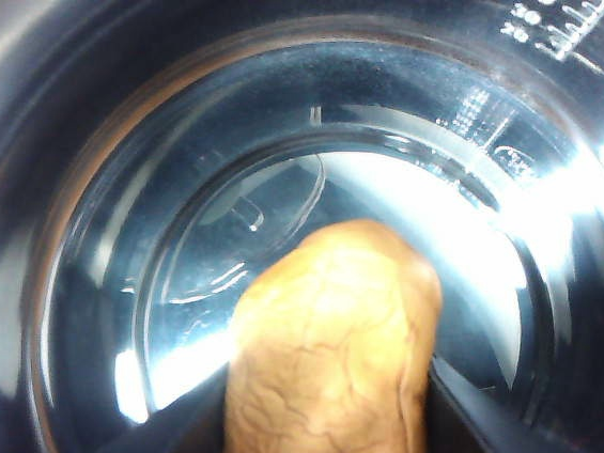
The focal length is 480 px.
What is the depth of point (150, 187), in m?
0.158
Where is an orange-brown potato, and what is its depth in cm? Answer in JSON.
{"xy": [334, 362], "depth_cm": 9.4}
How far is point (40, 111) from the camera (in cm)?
12.7
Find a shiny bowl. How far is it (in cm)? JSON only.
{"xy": [103, 214], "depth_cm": 15.5}
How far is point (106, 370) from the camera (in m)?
0.159
